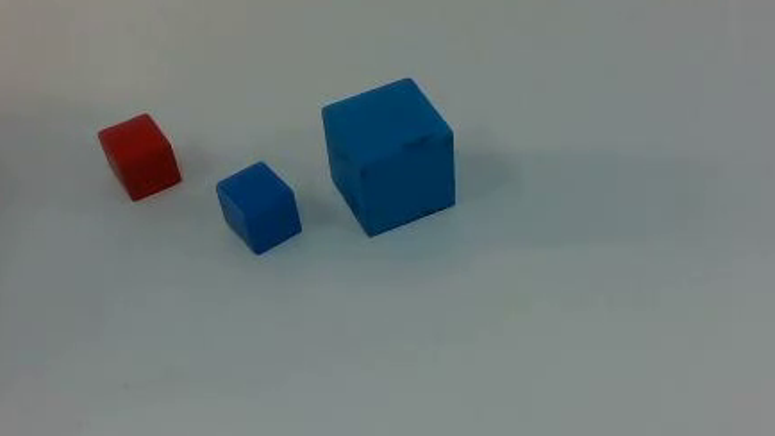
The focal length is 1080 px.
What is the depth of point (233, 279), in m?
0.534
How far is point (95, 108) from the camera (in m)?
0.628
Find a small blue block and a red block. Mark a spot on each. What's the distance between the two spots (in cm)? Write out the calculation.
Small blue block: at (259, 206), depth: about 52.7 cm
Red block: at (141, 156), depth: about 55.8 cm
Difference across the image: about 7.0 cm
Depth difference = 55.8 - 52.7 = 3.1 cm
Straight-line distance = sqrt(difference across the image^2 + depth difference^2) = sqrt(7.0^2 + 3.1^2) = 7.7 cm
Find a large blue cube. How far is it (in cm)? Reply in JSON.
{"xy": [390, 156], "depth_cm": 51.3}
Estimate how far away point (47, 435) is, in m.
0.480
